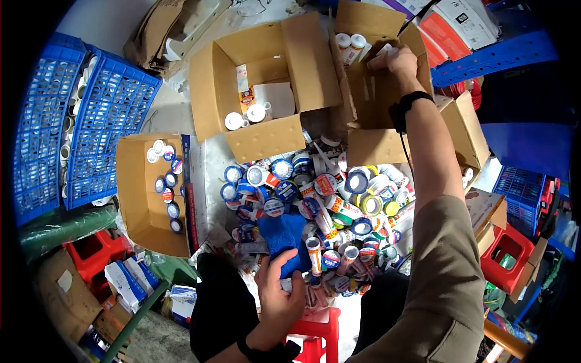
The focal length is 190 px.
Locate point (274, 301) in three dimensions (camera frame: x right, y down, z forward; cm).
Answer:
(-3.8, 17.7, 22.7)

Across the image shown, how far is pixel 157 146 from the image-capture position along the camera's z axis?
24.29 inches

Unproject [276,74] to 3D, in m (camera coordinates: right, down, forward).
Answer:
(-0.089, -0.389, 0.611)

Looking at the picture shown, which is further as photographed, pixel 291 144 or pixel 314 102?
pixel 291 144

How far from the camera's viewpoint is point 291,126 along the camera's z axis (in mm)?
440

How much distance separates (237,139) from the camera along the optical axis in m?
0.446

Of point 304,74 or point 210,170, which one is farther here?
point 210,170

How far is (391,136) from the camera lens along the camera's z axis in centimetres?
44.6

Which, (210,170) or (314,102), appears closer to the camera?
(314,102)

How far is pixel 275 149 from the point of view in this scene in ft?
1.566

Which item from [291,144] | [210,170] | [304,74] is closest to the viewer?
[304,74]

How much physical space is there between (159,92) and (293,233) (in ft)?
2.828

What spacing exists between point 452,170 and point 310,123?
0.503m

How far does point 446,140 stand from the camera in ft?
0.714

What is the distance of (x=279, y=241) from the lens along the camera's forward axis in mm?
298

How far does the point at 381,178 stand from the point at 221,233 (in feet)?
2.154

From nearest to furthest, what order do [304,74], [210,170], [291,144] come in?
1. [304,74]
2. [291,144]
3. [210,170]

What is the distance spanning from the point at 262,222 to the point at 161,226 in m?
0.693

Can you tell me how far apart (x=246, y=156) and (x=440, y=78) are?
0.712m

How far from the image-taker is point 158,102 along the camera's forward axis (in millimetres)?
618

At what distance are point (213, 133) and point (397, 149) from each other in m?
0.500

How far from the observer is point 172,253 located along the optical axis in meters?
0.716

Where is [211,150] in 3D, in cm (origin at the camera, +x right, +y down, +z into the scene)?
(-35.2, -11.2, 67.4)
